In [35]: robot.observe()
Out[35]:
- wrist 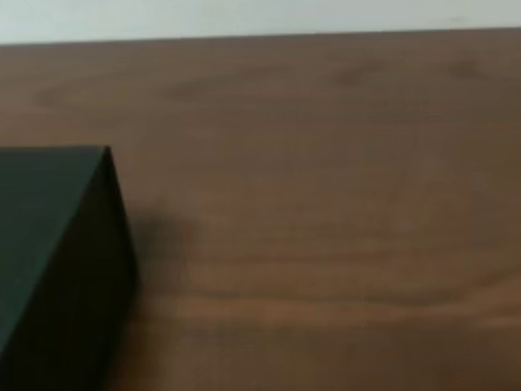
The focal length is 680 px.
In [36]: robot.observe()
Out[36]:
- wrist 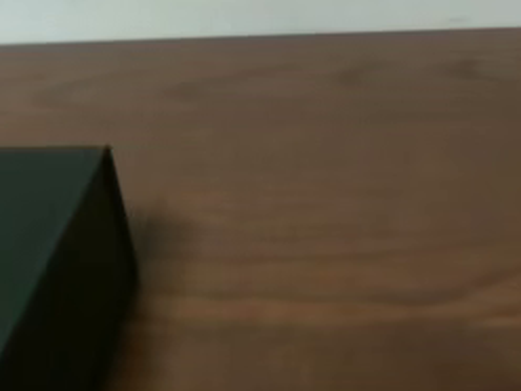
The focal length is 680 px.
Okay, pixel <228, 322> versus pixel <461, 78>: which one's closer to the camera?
Pixel <228, 322>
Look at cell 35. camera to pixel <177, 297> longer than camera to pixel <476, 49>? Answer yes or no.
No
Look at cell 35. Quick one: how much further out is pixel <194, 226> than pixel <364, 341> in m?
0.080 meters
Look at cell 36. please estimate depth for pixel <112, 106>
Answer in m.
0.527 meters
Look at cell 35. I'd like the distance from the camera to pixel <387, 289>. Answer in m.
0.346 meters
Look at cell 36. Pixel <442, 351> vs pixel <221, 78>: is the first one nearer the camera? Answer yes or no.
Yes
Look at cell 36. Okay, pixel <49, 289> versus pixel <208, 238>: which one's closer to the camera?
Pixel <49, 289>
